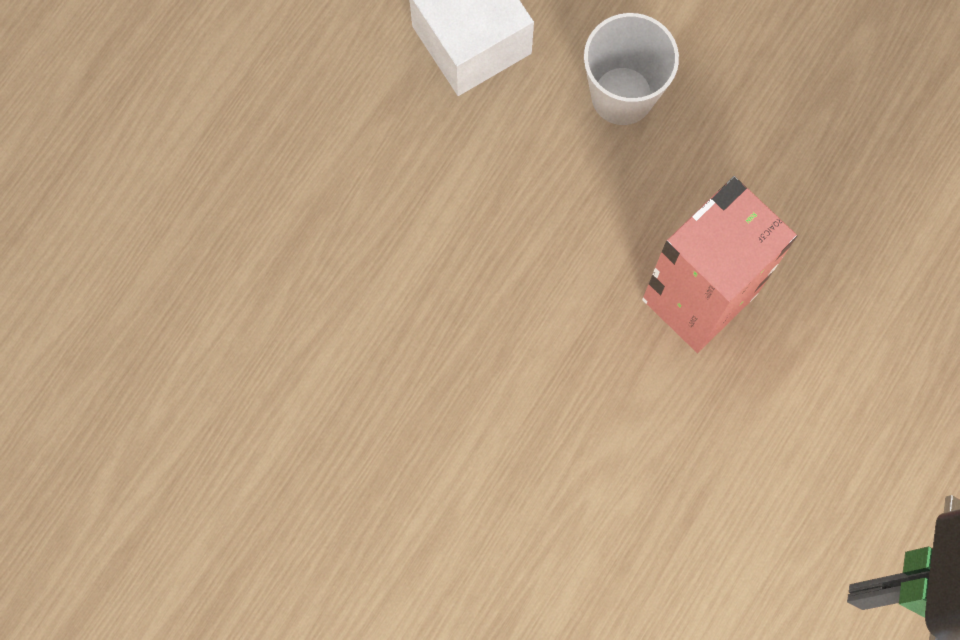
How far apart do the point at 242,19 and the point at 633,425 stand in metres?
0.490

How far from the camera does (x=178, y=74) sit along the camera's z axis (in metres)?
1.373

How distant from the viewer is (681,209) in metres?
1.344

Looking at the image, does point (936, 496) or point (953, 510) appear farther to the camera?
point (936, 496)

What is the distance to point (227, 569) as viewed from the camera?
50.24 inches

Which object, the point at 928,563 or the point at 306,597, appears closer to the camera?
the point at 928,563

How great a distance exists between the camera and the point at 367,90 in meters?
1.370

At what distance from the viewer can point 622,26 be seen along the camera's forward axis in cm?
130.6

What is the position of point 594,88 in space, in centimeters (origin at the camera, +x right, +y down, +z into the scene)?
(9.3, -18.9, 129.3)

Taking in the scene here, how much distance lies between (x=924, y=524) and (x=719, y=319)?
10.16 inches

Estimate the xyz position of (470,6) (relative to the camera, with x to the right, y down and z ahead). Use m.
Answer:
(-0.008, -0.260, 1.313)

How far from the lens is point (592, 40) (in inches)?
50.86

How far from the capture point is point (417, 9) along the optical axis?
1320 mm

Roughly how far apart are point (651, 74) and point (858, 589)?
524mm

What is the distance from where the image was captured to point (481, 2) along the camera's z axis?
51.74 inches

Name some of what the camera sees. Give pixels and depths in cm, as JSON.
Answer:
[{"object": "cup", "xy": [629, 66], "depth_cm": 136.6}]

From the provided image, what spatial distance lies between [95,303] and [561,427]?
1.322 feet

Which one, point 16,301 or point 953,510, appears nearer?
point 953,510
